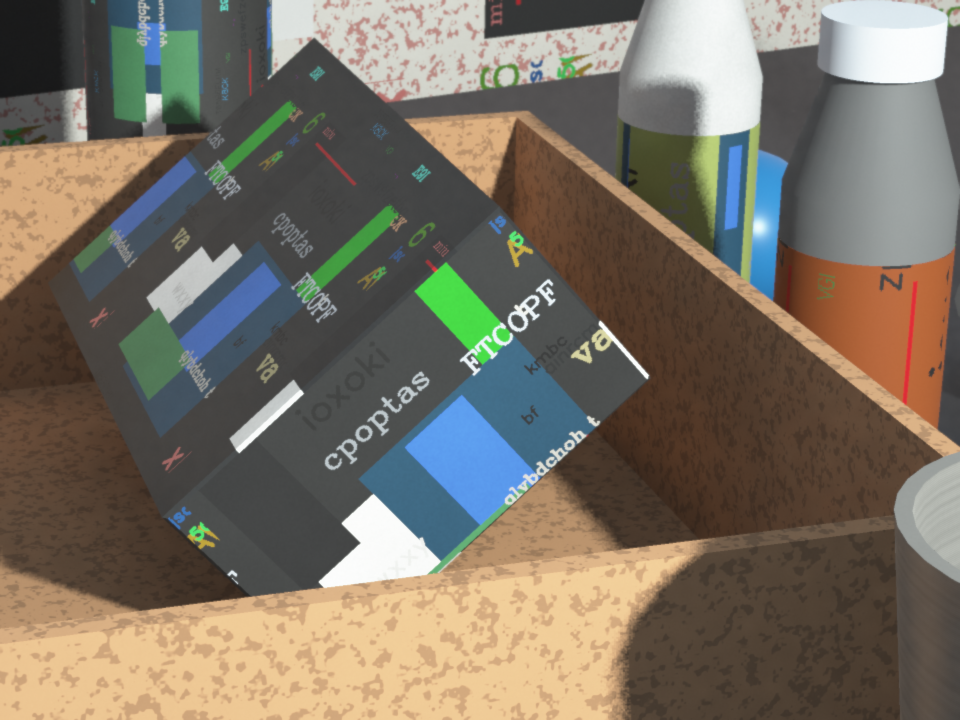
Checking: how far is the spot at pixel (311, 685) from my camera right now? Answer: ~43.2cm
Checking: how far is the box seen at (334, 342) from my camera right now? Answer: ~53.0cm
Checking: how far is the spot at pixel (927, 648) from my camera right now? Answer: ~38.5cm
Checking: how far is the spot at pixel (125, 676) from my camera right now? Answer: ~41.9cm
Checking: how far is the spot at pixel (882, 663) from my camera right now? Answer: ~47.1cm
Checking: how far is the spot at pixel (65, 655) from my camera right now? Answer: ~41.4cm
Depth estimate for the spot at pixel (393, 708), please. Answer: ~43.9cm
